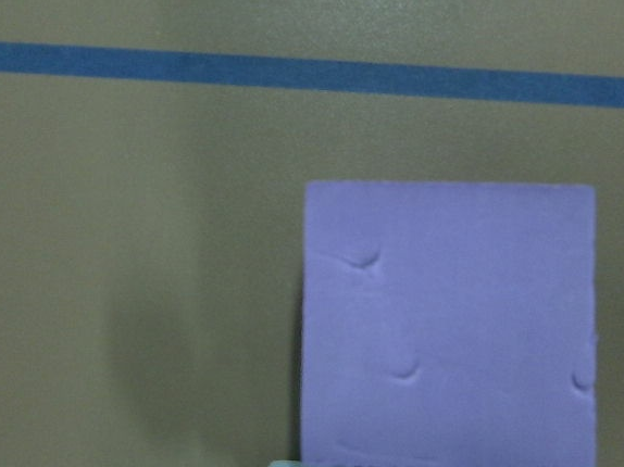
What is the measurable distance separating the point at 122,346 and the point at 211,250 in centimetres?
4.3

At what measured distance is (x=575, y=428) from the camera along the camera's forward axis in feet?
0.332

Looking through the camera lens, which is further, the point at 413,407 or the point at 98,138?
the point at 98,138

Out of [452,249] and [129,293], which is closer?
[452,249]

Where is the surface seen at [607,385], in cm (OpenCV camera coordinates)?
(9.6, 5.0, 16.1)

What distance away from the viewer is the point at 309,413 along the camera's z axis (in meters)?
0.103

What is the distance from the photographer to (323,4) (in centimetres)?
16.6

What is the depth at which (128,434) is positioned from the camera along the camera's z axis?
164mm

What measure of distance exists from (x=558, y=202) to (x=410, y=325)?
0.040 metres

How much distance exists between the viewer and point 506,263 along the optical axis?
0.103 m

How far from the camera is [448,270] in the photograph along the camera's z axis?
0.339 ft

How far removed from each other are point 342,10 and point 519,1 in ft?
0.190

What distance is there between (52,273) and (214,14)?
0.330 ft

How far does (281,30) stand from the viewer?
0.166 m

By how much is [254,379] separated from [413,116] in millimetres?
101

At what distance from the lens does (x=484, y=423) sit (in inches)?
4.00

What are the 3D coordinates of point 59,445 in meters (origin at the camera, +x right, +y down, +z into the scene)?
(-0.083, 0.070, 0.165)

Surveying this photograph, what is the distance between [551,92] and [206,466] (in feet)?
0.548

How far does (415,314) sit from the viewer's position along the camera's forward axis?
0.103 metres

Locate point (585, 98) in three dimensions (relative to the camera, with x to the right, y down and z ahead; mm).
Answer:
(90, -44, 164)

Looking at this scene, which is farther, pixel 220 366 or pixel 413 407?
pixel 220 366
